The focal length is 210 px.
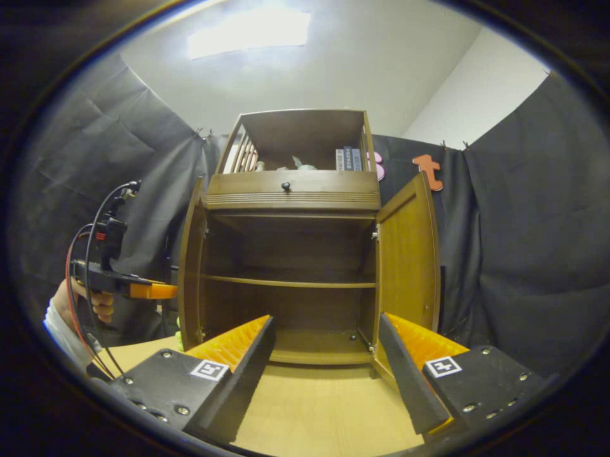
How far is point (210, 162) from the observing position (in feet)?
3.528

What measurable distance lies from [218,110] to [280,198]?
2209 millimetres

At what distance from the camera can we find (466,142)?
3.629 feet

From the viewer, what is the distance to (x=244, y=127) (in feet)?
2.893

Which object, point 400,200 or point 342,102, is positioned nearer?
point 400,200

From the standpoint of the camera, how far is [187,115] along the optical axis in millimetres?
1833

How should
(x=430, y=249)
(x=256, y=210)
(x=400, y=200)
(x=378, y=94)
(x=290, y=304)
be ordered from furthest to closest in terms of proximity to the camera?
(x=378, y=94) → (x=290, y=304) → (x=256, y=210) → (x=400, y=200) → (x=430, y=249)

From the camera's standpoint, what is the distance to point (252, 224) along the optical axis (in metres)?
0.706

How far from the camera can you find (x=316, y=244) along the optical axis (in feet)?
2.872

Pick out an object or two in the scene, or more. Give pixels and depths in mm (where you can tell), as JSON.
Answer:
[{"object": "pale yellowish wood counter", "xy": [324, 406]}, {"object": "small dark knob", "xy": [284, 186], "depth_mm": 597}]

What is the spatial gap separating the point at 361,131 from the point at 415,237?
2.617ft

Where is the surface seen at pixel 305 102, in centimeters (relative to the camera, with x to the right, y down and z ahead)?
(-3.2, -163.8, 191.9)

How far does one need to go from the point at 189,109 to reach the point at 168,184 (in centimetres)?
183.2

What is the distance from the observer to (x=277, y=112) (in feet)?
2.638

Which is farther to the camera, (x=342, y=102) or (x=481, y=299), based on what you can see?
(x=342, y=102)

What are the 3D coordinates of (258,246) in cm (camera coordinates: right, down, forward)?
(-20.7, 8.9, 87.8)

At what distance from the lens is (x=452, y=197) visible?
3.251ft

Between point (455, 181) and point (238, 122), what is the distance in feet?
4.297
